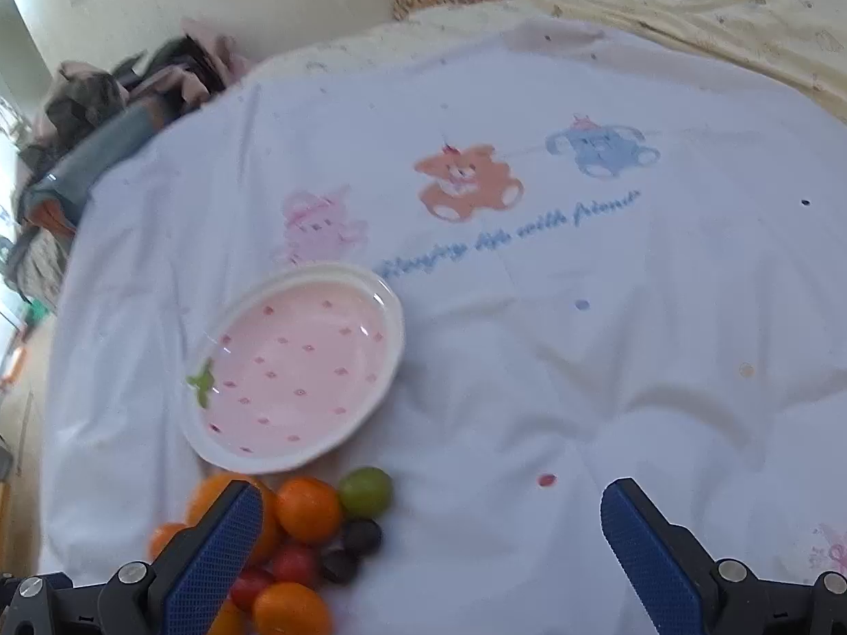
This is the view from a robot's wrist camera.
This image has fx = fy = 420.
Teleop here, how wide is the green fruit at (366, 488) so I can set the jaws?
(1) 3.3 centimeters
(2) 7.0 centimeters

1

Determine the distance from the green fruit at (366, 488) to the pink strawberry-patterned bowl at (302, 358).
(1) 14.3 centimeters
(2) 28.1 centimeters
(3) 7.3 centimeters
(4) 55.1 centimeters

1

